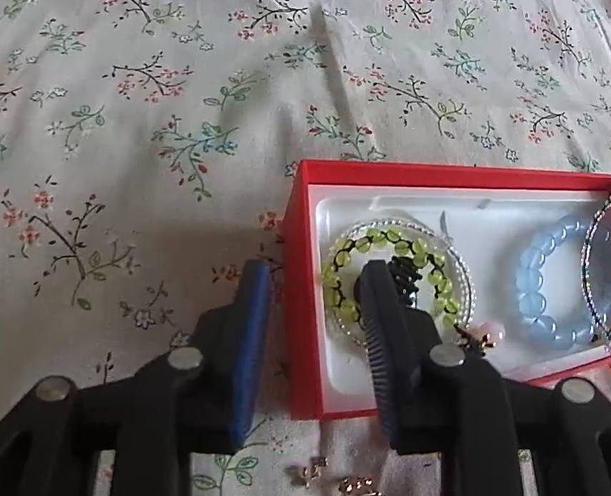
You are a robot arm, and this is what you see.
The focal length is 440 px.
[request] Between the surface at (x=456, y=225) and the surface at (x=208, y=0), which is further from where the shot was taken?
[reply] That's the surface at (x=208, y=0).
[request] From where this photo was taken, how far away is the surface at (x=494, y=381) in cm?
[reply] Roughly 7.3 cm from the viewpoint.
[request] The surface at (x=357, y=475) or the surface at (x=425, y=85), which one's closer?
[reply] That's the surface at (x=357, y=475).
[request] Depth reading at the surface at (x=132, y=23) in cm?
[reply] 26.7 cm, roughly.
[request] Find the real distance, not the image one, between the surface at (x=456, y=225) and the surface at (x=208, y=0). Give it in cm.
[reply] Roughly 23.8 cm.
